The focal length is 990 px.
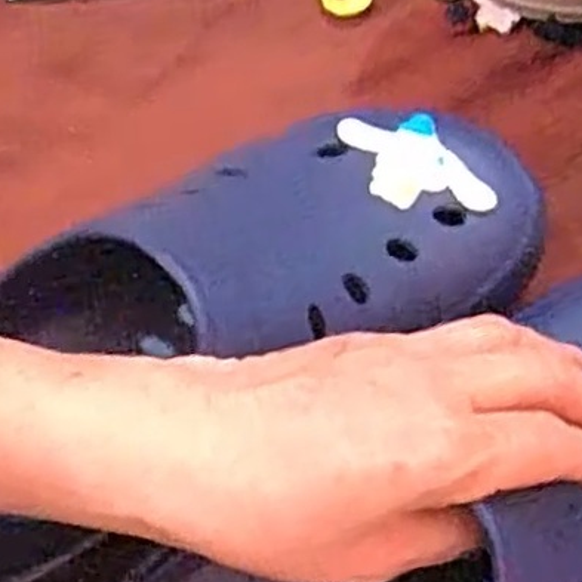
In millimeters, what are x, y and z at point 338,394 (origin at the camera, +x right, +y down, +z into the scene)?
(13, 28, 267)

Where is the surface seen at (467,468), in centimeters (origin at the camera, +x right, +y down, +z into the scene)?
(4.6, 4.6, 25.5)

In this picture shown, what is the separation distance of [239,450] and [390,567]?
0.194 ft

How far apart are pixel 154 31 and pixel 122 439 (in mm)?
268

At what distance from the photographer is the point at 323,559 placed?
26.5 cm

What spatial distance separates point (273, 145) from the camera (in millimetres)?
382

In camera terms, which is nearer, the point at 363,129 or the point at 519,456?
the point at 519,456

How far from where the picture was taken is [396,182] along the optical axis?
1.177 feet

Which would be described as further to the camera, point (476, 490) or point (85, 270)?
point (85, 270)

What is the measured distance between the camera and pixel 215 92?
0.466 m

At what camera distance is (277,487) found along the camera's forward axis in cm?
25.6

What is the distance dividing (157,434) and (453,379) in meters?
0.082

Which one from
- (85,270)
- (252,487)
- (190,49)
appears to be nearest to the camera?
(252,487)

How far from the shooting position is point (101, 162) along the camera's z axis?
450 millimetres

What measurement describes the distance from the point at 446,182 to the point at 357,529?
14.7cm

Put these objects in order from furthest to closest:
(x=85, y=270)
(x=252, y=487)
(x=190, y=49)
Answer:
(x=190, y=49) > (x=85, y=270) > (x=252, y=487)

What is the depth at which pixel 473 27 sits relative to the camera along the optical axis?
0.482 metres

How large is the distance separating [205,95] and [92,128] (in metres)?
0.054

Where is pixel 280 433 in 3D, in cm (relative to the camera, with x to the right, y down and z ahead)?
(-0.3, 3.7, 25.7)

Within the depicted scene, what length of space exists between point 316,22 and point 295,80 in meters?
0.030

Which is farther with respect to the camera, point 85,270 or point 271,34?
point 271,34

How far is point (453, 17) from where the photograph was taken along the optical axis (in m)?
0.483

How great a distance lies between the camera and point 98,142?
452mm
